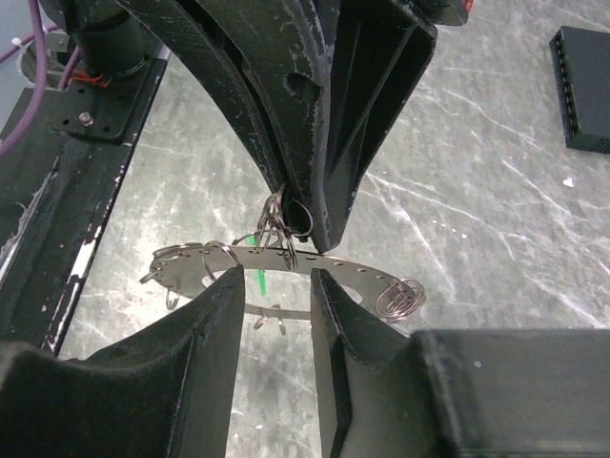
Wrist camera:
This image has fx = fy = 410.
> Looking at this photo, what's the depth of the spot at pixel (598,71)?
about 45.9 cm
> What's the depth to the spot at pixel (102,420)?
about 4.7 cm
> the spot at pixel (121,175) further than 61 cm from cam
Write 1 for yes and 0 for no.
0
